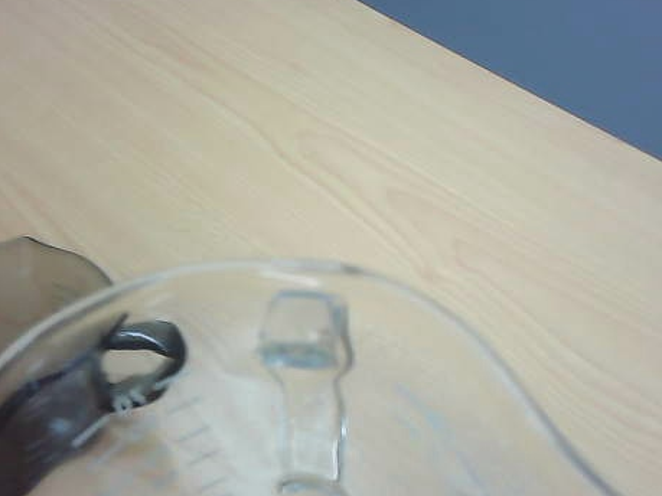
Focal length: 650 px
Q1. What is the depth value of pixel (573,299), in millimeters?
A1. Approx. 331 millimeters

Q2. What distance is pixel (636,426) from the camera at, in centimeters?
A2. Approx. 27.7 centimeters

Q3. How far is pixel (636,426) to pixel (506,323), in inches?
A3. Approx. 2.7 inches

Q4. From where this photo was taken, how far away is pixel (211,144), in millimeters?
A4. Approx. 366 millimeters

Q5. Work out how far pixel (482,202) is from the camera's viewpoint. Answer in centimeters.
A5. Approx. 37.8 centimeters

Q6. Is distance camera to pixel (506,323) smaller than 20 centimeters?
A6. No

